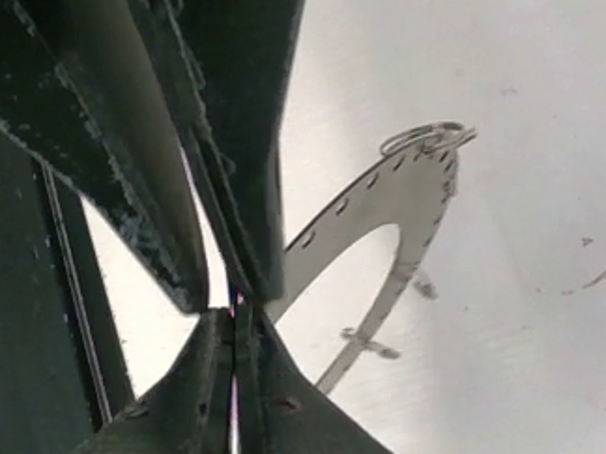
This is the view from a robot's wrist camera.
Estimate depth: pixel (x=416, y=105).
=> The camera is 15.7 inches from pixel (x=416, y=105).
How far back from the lens is pixel (x=333, y=180)?
=> I'd estimate 15.9 inches.
From where this photo was taken, how far away is pixel (x=380, y=152)?
=> 15.7 inches from the camera.
how far between pixel (x=292, y=197) and pixel (x=23, y=294)
=> Roughly 6.5 inches in a straight line.
Along the viewing direction, how far away is pixel (x=23, y=294)?
=> The depth is 17.5 inches.
